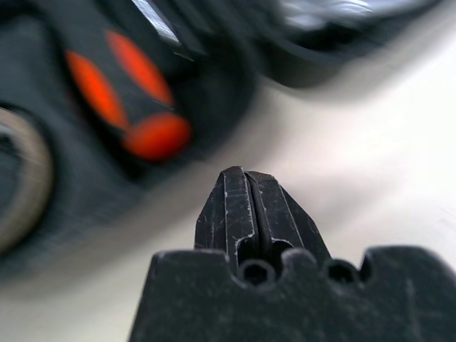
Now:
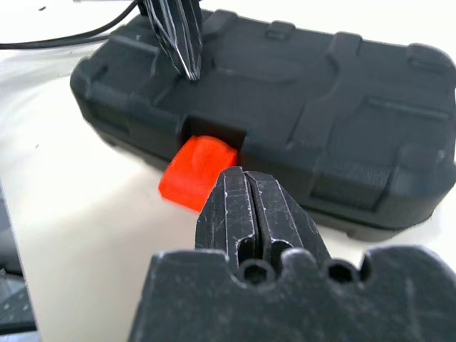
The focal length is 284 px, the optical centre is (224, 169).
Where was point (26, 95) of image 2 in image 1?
out of view
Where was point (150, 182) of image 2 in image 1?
out of view
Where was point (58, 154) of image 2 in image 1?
out of view
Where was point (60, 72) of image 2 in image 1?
out of view
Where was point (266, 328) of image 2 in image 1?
on the gripper
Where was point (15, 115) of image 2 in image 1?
out of view
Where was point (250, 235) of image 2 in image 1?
on the gripper
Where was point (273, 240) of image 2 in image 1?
on the gripper
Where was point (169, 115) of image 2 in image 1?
out of view
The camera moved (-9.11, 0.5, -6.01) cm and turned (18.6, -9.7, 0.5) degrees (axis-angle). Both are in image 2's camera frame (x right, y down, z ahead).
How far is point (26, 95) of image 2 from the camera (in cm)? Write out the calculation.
Match in image 1: out of view, so can't triangulate
Depth ~ 26.1 cm
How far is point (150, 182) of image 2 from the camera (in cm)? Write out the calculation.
Match in image 1: out of view, so can't triangulate
Depth ~ 19.7 cm
